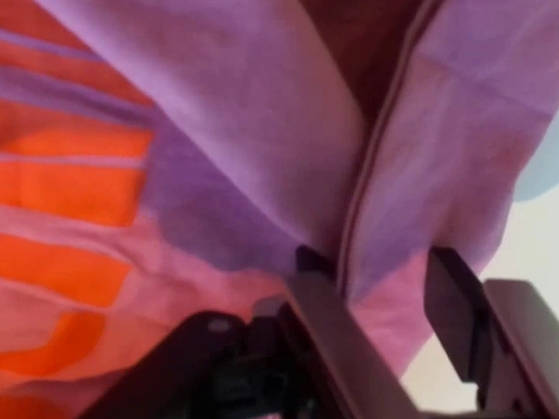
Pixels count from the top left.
Seen from the camera, point (207,266) lies at a depth of 16.8 centimeters.
From the viewpoint of this photo, point (316,149) is 13.9 centimeters away.
Seen from the camera, point (110,34) lies at a depth of 11.6 centimeters.
The z-distance from the camera to point (488,375) is 13.6 centimeters.
The camera is separated from point (30,146) by 13.7 centimeters.
The depth of point (297,337) is 11.4 centimeters.
Point (35,284) appears at a camera distance of 15.9 centimeters.
